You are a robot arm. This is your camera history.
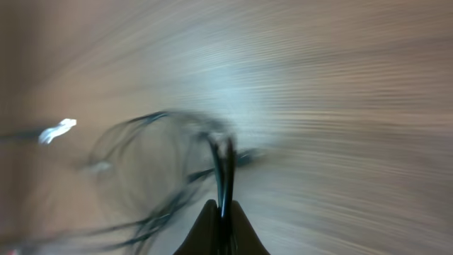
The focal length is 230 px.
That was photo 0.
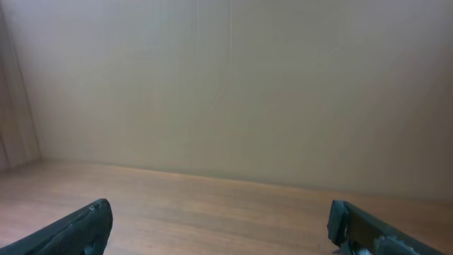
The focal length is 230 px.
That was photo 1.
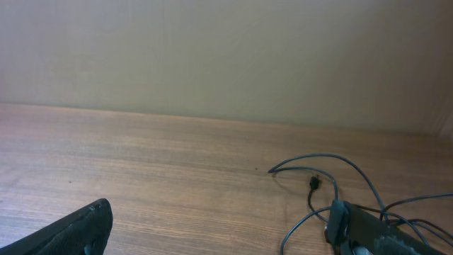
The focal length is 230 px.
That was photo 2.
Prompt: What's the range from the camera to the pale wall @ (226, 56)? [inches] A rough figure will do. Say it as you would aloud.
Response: twenty-three inches

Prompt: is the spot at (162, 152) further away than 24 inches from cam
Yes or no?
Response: no

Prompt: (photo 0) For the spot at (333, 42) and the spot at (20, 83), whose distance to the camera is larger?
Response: the spot at (20, 83)

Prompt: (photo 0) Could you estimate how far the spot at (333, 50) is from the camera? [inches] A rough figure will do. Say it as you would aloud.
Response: seven inches

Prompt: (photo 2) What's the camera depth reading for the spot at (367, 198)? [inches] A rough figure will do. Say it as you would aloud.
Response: fifteen inches

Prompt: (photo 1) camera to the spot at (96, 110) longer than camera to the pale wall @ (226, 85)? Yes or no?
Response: yes

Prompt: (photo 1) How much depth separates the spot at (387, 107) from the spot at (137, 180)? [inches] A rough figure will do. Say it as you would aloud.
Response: seven inches

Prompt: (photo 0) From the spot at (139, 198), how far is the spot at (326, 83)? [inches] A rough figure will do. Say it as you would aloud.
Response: thirteen inches

